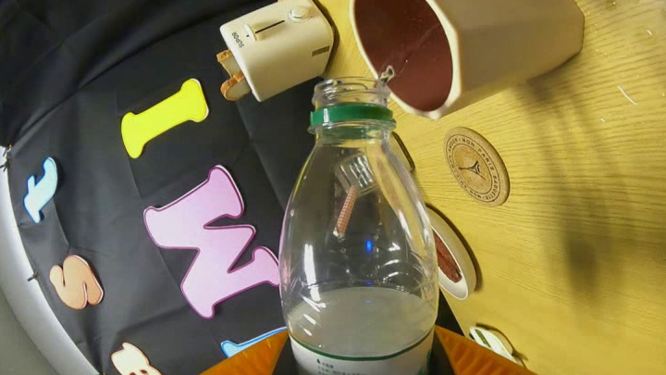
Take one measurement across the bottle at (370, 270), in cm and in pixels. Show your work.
Physical span ≈ 5.7 cm
Edges: (280, 275), (435, 267)
Apparent span = √((435 − 280)² + (275 − 267)²) = 155 px
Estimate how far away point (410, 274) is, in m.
0.104
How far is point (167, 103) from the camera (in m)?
0.677
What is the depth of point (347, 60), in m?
0.459
